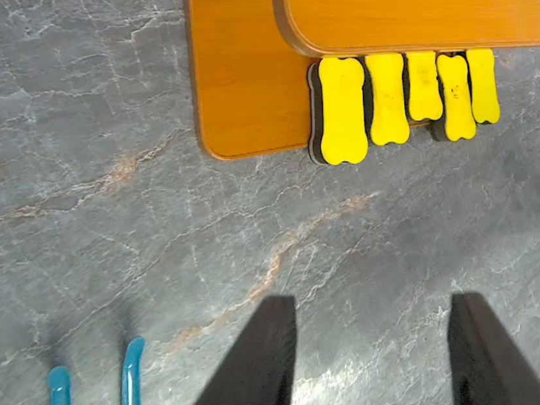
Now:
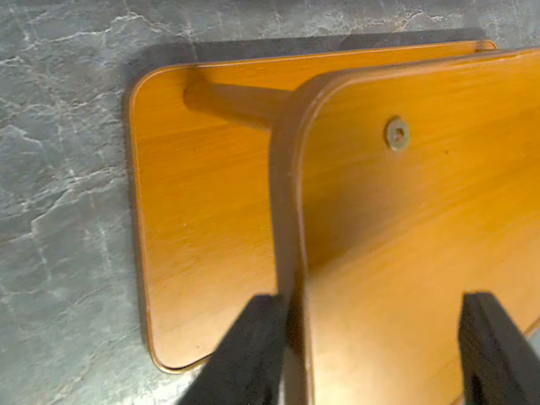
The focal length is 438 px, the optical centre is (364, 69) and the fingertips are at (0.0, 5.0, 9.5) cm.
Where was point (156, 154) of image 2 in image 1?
[203, 0]
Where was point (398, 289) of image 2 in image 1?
out of view
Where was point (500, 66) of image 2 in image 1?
out of view
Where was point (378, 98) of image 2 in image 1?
out of view
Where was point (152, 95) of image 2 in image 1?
out of view
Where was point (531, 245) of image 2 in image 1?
out of view
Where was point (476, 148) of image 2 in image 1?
out of view
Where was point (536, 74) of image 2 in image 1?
out of view
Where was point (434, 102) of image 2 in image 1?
out of view
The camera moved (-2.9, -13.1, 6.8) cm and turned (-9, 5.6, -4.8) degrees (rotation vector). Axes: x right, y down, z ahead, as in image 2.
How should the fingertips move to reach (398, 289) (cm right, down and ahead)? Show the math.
Same point in image 1: out of view, so can't triangulate
Estimated depth ≈ 10.8 cm
Right of the camera ≈ 0.8 cm
Down from the camera ≈ 5.1 cm
From the fingertips = (right, down, depth) - fingertips = (0.8, 5.1, 10.8) - (0.0, 5.0, 9.5) = (0.8, 0.1, 1.3) cm
Would the fingertips close on that exact spot? maybe
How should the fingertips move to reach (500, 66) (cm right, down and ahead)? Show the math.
Same point in image 1: out of view, so can't triangulate
Estimated depth ≈ 13.9 cm
Right of the camera = (x - centre x) × depth / focal length = (500 - 364) × 13.9 / 438 = 4.3 cm
Down from the camera = (y - centre y) × depth / focal length = (66 - 69) × 13.9 / 438 = -0.1 cm
From the fingertips = (right, down, depth) - fingertips = (4.3, -0.1, 13.9) - (0.0, 5.0, 9.5) = (4.3, -5.1, 4.4) cm
Would the fingertips close on that exact spot? no
